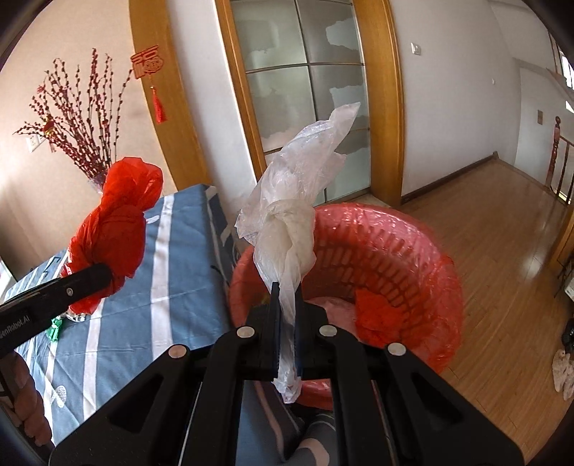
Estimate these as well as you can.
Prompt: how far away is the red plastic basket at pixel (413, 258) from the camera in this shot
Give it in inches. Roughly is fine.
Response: Depth: 11 inches.

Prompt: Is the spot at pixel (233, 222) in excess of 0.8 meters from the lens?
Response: Yep

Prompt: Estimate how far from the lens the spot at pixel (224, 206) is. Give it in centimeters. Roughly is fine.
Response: Looks like 103 centimeters.

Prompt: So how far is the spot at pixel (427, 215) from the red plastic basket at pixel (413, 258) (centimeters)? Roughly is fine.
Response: Somewhere around 144 centimeters.

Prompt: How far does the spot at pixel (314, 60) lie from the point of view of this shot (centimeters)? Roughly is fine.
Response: Its depth is about 104 centimeters.

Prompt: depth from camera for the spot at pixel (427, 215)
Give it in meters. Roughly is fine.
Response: The camera is 1.42 meters from the spot at pixel (427, 215).

